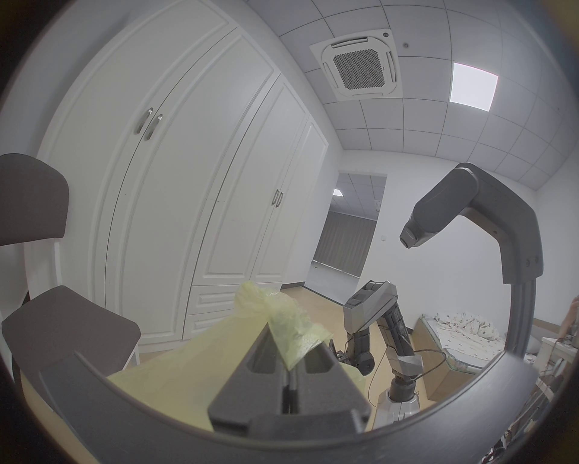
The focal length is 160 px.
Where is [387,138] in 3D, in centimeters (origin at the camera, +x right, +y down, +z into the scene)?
(166.6, -159.4, 213.2)

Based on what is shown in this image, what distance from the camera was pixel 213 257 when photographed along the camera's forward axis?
75.6cm

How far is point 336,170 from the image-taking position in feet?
9.650

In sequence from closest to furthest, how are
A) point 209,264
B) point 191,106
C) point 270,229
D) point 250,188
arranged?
point 191,106 → point 209,264 → point 250,188 → point 270,229

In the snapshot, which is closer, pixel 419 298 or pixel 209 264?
pixel 209 264

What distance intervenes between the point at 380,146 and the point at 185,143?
3.089m

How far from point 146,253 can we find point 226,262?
0.413 meters

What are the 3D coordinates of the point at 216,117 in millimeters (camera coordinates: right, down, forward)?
(-325, -514, 564)

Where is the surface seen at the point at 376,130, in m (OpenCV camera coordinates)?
(1.418, -1.674, 2.067)

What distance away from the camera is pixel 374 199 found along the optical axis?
464.9cm

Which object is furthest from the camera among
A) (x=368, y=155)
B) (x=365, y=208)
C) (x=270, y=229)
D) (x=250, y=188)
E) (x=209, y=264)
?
(x=365, y=208)

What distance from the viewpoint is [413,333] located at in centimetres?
165.7

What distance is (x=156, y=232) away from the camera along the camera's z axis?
20.16 inches

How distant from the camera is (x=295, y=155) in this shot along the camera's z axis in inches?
41.08

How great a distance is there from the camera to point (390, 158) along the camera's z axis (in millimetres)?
2400

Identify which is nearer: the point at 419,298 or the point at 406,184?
the point at 419,298

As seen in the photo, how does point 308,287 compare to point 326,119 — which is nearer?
point 326,119

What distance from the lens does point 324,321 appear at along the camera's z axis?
5.619ft

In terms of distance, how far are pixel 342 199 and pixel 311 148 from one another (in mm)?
4892

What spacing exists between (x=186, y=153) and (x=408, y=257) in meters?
2.774

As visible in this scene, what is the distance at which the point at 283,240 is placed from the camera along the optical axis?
1.200m

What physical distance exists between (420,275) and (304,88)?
3099 millimetres

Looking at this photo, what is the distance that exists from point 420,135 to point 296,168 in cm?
228.7
